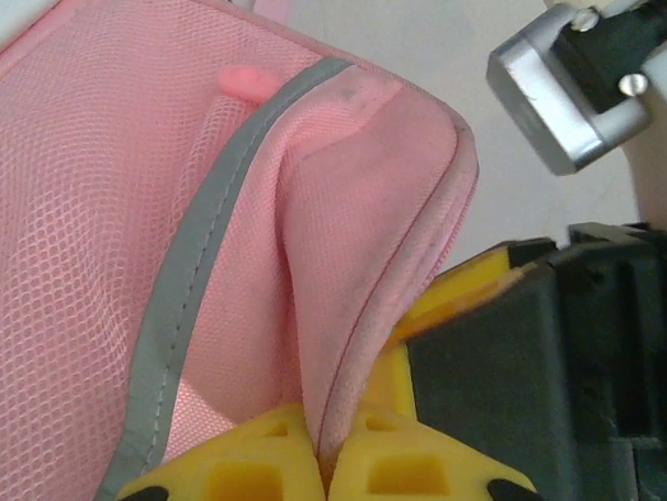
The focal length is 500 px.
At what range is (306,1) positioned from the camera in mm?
369

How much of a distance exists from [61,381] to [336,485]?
4.02 inches

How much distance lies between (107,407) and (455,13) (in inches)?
18.07

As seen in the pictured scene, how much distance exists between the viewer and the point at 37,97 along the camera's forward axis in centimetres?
15.1

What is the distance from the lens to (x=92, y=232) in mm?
144

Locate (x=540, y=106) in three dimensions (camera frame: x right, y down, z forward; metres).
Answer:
(0.054, -0.037, 0.130)

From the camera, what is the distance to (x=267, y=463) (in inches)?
2.80

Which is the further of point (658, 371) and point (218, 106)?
point (218, 106)

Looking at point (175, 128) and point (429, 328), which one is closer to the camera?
point (429, 328)

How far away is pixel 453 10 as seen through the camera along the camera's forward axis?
46.7 centimetres

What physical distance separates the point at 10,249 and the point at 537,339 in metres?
0.138

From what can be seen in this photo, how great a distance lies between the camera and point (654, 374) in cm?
10.7

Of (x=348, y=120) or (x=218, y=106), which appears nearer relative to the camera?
(x=348, y=120)

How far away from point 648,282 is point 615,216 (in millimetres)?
470

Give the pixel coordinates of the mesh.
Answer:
(27,320)

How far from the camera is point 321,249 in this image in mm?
105

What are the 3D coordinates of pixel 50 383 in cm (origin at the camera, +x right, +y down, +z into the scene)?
(-7.6, 3.6, 13.3)

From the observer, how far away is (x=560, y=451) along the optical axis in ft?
0.365
